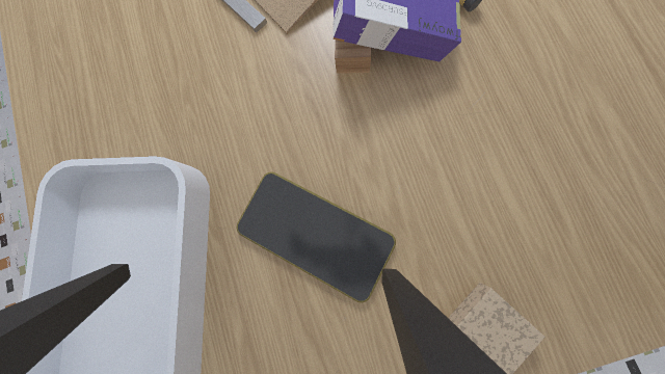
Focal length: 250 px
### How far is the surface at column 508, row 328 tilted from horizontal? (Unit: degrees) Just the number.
0

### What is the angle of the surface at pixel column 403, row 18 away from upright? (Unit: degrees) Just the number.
70

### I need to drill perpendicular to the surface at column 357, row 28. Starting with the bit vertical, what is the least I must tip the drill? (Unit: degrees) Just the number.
90

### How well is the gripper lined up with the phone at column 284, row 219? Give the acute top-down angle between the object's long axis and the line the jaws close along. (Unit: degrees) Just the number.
26

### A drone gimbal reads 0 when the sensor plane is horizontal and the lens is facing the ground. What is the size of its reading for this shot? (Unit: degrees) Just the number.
9

